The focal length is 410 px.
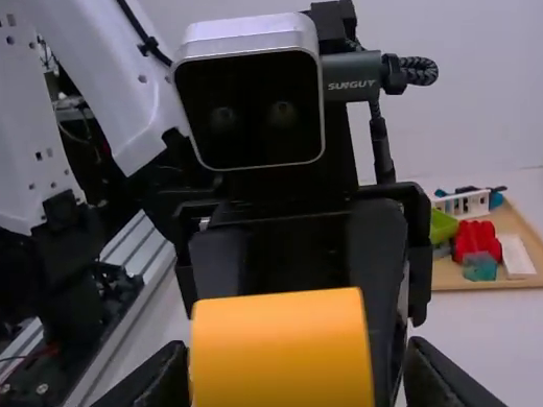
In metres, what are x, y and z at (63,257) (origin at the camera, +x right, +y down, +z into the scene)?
(-0.197, 0.051, 0.396)

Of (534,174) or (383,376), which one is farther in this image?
(534,174)

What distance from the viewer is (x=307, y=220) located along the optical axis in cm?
14.5

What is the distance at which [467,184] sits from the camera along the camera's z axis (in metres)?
0.77

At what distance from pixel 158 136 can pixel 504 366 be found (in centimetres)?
38.4

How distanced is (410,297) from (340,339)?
109 millimetres

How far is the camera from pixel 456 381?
0.07 m

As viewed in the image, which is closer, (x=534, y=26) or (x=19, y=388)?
(x=19, y=388)

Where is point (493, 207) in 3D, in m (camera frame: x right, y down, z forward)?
(0.367, 0.006, 0.655)

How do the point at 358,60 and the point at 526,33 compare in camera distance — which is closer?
the point at 358,60

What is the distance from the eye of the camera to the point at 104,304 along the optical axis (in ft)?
1.66

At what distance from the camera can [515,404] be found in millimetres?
348

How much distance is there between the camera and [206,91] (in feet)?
0.40

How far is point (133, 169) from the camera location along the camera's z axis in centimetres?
26.3

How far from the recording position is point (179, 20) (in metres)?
0.76

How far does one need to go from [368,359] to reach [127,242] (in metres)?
0.66

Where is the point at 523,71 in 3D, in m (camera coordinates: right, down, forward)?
(0.461, -0.242, 0.722)

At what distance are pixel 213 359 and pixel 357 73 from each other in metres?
0.09

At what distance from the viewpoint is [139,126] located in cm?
25.5

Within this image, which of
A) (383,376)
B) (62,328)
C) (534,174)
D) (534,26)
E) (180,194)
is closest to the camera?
(383,376)

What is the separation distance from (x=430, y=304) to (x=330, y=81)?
16.98 inches

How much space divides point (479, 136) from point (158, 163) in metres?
0.72

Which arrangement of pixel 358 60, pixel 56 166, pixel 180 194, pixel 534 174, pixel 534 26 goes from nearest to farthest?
pixel 358 60 → pixel 180 194 → pixel 56 166 → pixel 534 26 → pixel 534 174
